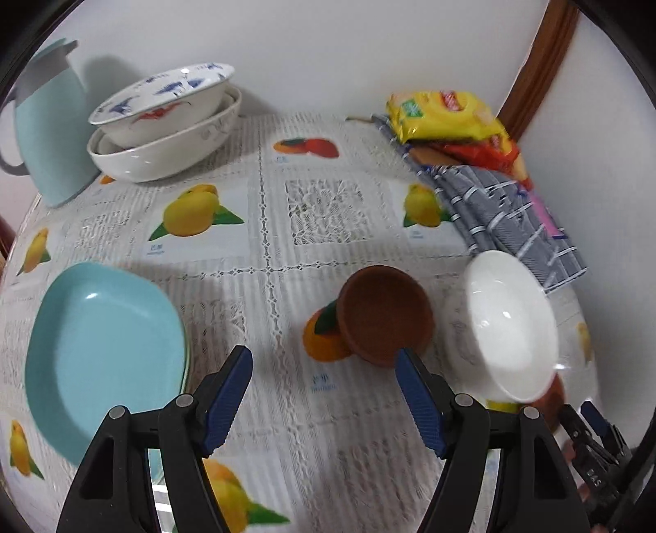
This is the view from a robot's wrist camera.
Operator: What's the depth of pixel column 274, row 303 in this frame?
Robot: 7.2 in.
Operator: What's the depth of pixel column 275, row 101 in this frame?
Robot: 12.6 in.
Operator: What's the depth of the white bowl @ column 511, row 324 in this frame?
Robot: 7.2 in.
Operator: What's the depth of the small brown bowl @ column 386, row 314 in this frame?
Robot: 7.1 in.
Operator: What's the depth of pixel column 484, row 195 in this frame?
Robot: 8.8 in.
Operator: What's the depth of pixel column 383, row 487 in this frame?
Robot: 5.1 in.
